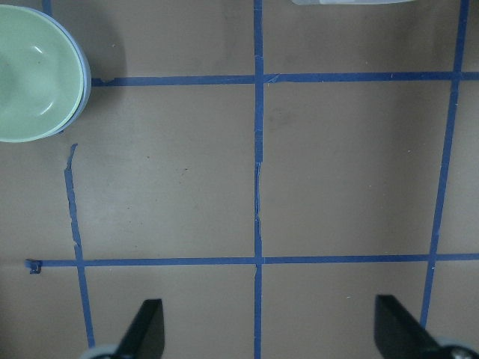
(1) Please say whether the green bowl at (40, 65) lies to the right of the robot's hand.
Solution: Nope.
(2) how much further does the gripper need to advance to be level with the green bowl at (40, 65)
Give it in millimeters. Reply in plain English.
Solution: Looking down the gripper's axis, the fingertips are behind the green bowl at (40, 65) by 267 millimeters.
